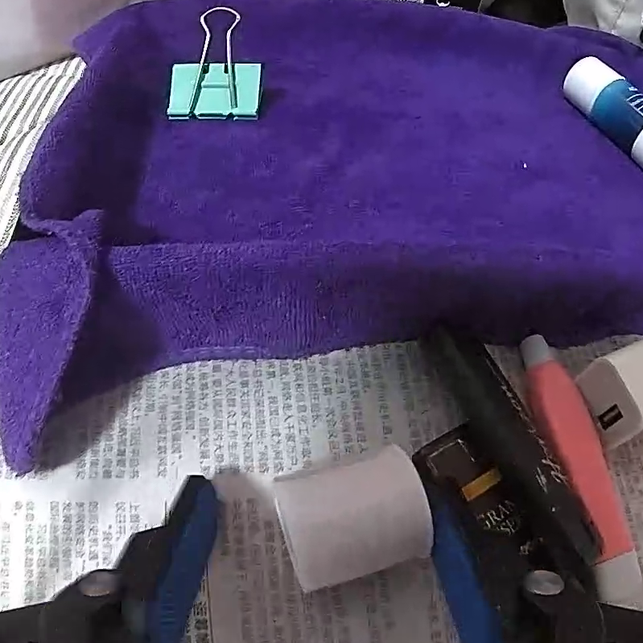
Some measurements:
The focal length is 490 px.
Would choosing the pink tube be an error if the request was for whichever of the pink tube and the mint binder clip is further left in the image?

Yes

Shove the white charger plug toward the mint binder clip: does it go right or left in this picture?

Left

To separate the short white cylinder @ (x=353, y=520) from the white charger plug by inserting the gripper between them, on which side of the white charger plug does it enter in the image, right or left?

Left

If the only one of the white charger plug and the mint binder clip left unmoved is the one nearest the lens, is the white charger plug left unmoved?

Yes

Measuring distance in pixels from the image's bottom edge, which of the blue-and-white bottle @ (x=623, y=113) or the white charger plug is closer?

The white charger plug

